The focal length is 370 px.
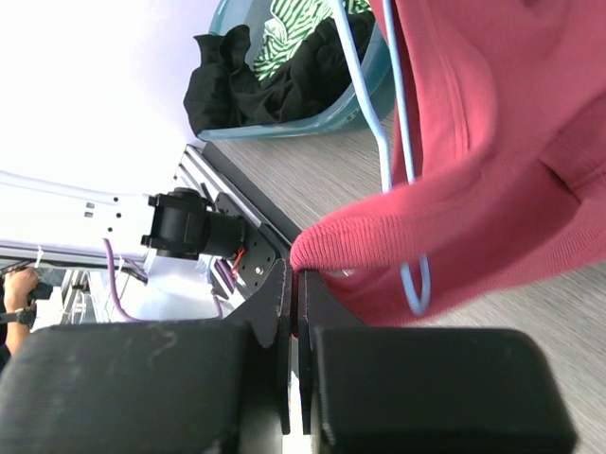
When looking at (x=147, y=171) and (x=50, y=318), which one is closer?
(x=147, y=171)

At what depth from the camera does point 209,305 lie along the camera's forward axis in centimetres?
59.5

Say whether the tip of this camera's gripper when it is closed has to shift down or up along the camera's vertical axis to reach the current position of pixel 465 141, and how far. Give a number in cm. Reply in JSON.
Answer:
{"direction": "up", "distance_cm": 5.8}

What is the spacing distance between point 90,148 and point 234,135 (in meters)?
0.374

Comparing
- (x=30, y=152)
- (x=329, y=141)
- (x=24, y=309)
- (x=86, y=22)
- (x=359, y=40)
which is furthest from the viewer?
(x=24, y=309)

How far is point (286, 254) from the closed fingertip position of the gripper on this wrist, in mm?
329

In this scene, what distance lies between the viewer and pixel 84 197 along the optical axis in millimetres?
401

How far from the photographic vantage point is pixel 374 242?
136 millimetres

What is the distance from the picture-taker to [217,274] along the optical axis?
0.593 metres

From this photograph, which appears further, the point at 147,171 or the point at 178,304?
the point at 147,171

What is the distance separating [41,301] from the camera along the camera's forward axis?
1288mm

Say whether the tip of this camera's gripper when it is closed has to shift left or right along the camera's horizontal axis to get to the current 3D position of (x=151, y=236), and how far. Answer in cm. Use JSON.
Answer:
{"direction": "left", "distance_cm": 17.9}

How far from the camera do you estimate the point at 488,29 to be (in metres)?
0.197

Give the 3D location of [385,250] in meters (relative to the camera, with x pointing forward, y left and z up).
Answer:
(0.139, -0.030, -0.009)

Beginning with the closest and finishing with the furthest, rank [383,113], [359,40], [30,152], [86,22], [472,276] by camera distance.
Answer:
[472,276] < [359,40] < [383,113] < [86,22] < [30,152]

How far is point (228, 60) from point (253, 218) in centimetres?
24.7

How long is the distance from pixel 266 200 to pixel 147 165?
14.00 inches

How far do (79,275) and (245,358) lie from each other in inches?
53.05

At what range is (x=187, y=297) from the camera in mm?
657

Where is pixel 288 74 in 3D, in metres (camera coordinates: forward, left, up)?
(0.401, 0.017, 0.165)

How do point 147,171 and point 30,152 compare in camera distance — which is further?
point 147,171

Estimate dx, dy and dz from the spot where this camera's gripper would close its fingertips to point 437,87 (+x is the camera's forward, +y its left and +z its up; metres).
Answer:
(0.025, -0.066, 0.084)

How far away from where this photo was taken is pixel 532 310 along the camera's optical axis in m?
0.267

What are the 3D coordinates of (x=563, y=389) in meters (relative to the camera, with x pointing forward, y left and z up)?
(0.246, -0.174, -0.109)

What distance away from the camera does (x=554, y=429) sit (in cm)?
2.9

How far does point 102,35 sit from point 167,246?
40.1cm

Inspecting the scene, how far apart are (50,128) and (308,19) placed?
1.536ft
